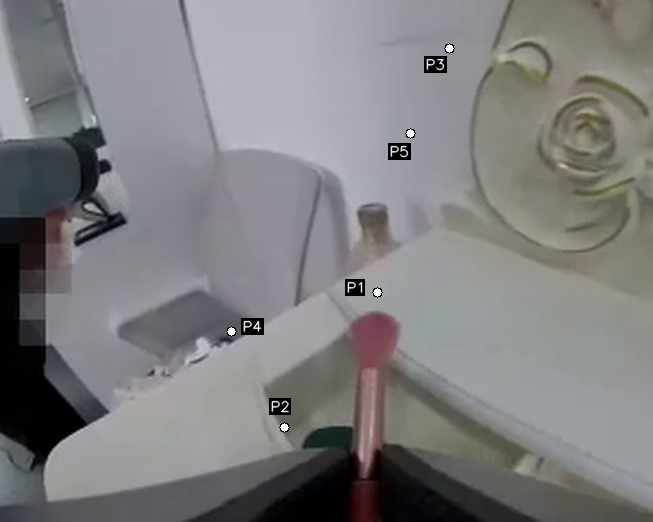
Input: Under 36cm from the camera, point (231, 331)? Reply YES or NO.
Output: NO
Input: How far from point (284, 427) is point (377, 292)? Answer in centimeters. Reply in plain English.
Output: About 11.7cm, straight-line.
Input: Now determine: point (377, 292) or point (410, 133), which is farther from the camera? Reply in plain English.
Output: I think point (410, 133).
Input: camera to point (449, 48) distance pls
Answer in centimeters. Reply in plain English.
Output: It's roughly 24.1cm from the lens.
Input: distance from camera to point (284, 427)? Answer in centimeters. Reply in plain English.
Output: It's roughly 21.7cm from the lens.
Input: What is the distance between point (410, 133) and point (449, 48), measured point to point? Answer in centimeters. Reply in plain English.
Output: 9.2cm
